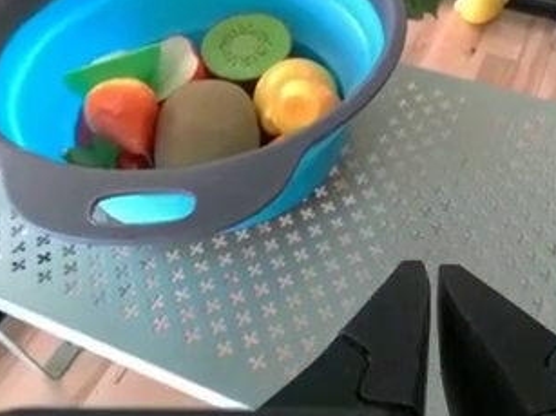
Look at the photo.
Taking depth into account, point (89, 337) and the bowl at (200, 66) are six inches apart.
The depth at the bowl at (200, 66) is thirteen inches.
The direct distance between point (526, 245) and point (220, 391) works out to six inches.
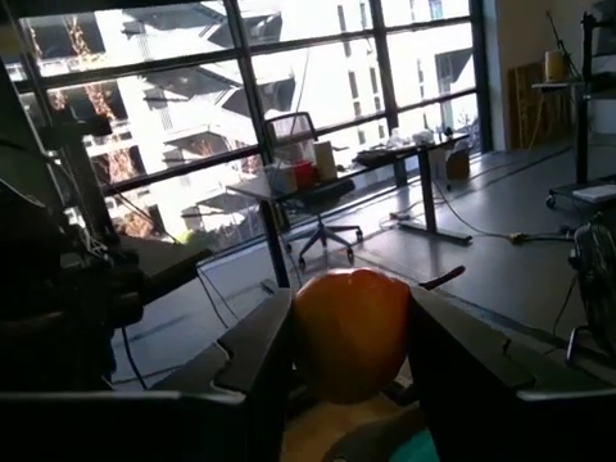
Taking depth into account, the orange fruit at (350, 335) and point (344, 208) are one hundred fifty-five inches apart.
The depth at point (0, 223) is twelve inches.
The direct distance between point (331, 27) and point (117, 281) works out to one hundred sixty-one inches.
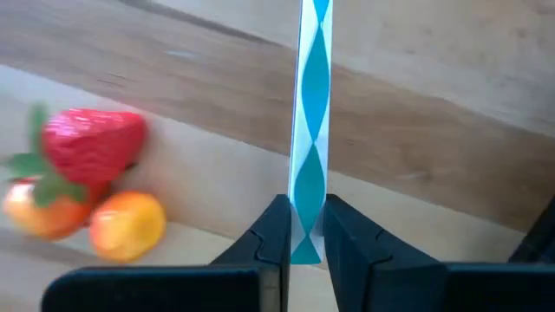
Taking depth into account, the thin blue-and-white strip at (310, 113) and point (494, 137) are three inches apart.
The depth at point (336, 275) is three inches.
The direct distance between point (94, 223) and point (304, 157) works out to three inches.
